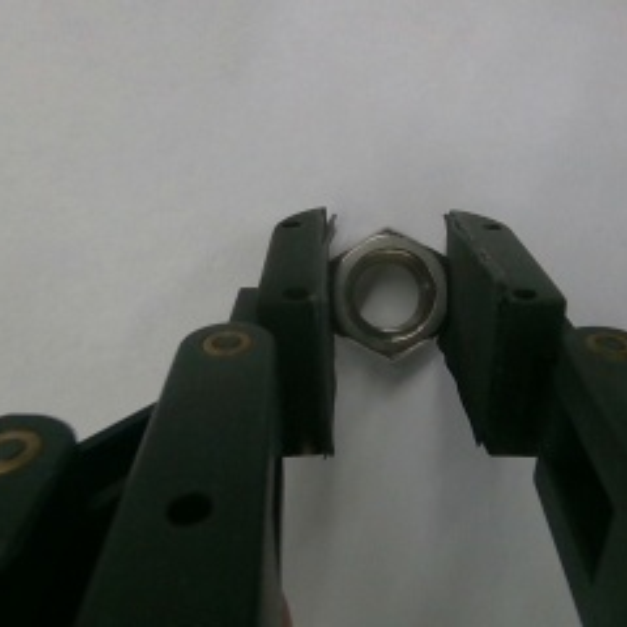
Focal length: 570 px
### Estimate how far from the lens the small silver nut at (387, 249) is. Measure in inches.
4 inches

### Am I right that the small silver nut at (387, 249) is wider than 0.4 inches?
yes

